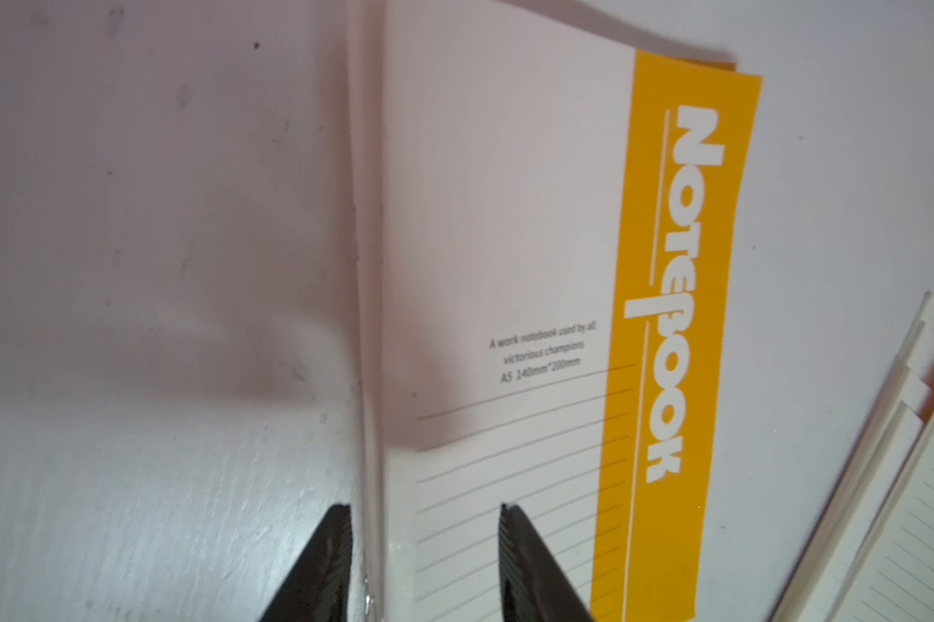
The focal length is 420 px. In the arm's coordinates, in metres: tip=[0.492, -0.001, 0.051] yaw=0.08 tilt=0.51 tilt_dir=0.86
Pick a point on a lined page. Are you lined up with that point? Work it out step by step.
Lined page: pixel (908, 608)
Where the gripper would land: (388, 471)
Error right in the picture ≈ 0.319 m
Error up in the picture ≈ -0.146 m
Picture right, in the arm's axes = (cos(yaw), sin(yaw)) = (cos(0.08), sin(0.08)) = (0.997, 0.080)
Picture up, in the arm's axes = (-sin(yaw), cos(yaw)) = (-0.080, 0.997)
Move = error right * picture right + error up * picture up = 0.319 * (0.997, 0.080) + (-0.146) * (-0.080, 0.997) = (0.330, -0.120) m
Target = tip + move = (0.492, -0.001) + (0.330, -0.120) = (0.822, -0.121) m
Length of the move = sqrt(0.330^2 + (-0.120)^2) = 0.351 m
Lined up (within 0.02 m)? 0.351 >= 0.02, so no
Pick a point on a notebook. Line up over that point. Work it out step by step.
Notebook: pixel (551, 152)
Where the gripper would land: (388, 471)
Error right in the picture ≈ 0.049 m
Error up in the picture ≈ 0.083 m
Picture right, in the arm's axes = (cos(yaw), sin(yaw)) = (cos(0.08), sin(0.08)) = (0.997, 0.080)
Picture up, in the arm's axes = (-sin(yaw), cos(yaw)) = (-0.080, 0.997)
Move = error right * picture right + error up * picture up = 0.049 * (0.997, 0.080) + 0.083 * (-0.080, 0.997) = (0.042, 0.087) m
Target = tip + move = (0.492, -0.001) + (0.042, 0.087) = (0.534, 0.086) m
Length of the move = sqrt(0.042^2 + 0.087^2) = 0.097 m
Lined up before the move (within 0.02 m)? 0.097 >= 0.02, so no
